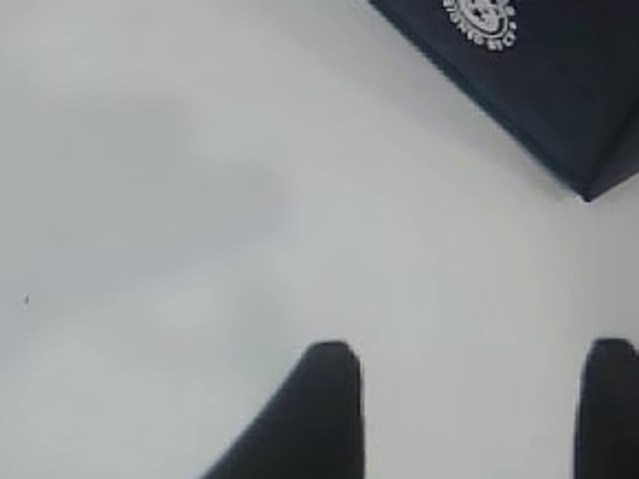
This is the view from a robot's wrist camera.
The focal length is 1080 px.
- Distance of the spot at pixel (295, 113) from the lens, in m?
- 0.41 m
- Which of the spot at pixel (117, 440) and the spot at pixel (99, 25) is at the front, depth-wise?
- the spot at pixel (117, 440)
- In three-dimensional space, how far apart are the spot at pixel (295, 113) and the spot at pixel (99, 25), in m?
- 0.08 m
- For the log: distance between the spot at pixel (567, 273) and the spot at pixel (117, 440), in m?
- 0.16 m
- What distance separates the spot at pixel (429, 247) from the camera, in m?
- 0.39 m
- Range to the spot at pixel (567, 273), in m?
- 0.38 m
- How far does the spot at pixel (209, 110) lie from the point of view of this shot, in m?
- 0.41 m
